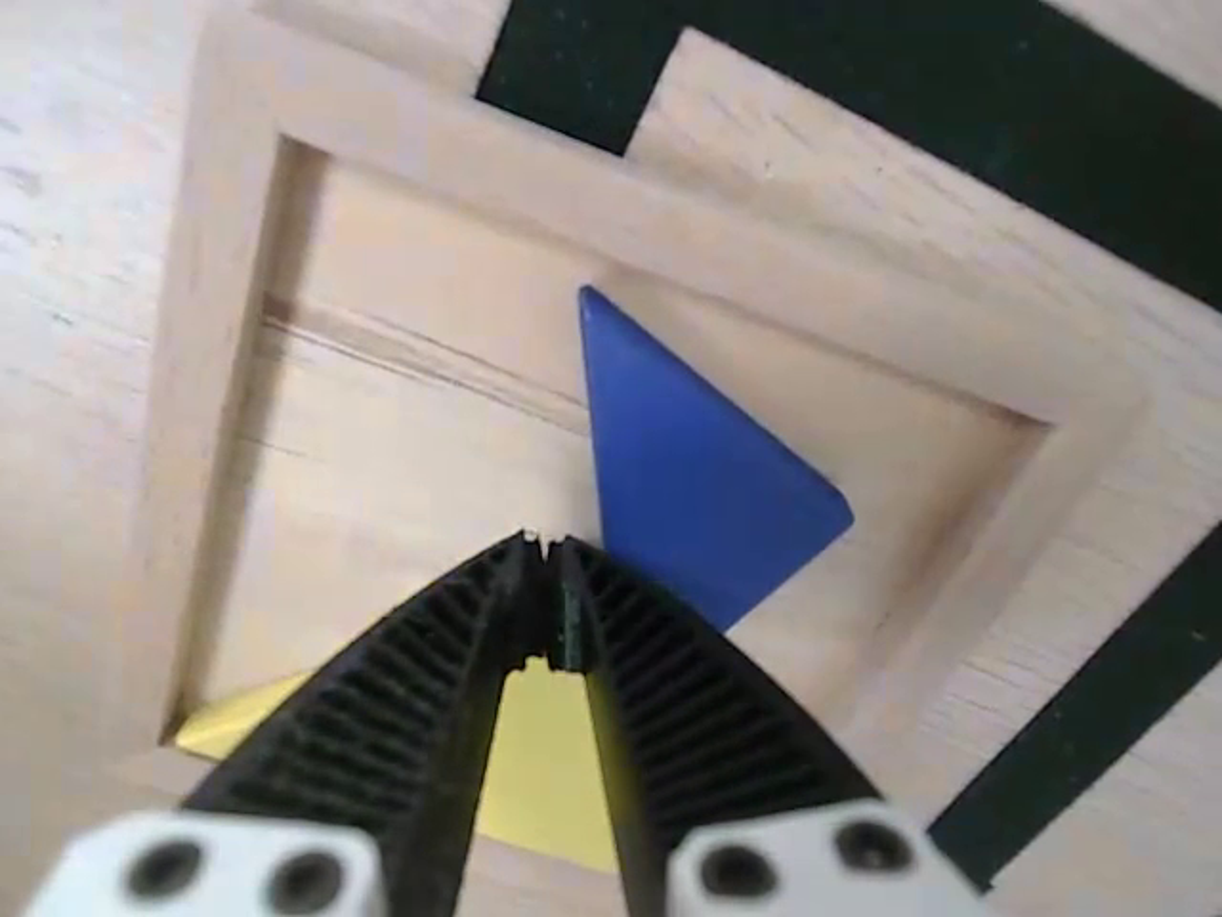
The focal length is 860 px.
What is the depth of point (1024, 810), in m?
0.154
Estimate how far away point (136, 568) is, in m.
0.133
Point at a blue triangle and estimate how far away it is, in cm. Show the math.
Location: (711, 507)
Edge pixels: (603, 544), (725, 396)
Span in the image = √((725 − 603)² + (544 − 396)²) = 192 px
True span ≈ 2.8 cm
Depth = focal length × true span ÷ span in the image = 860 × 2.8 ÷ 192 = 12.5 cm
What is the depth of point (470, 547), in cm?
13.2
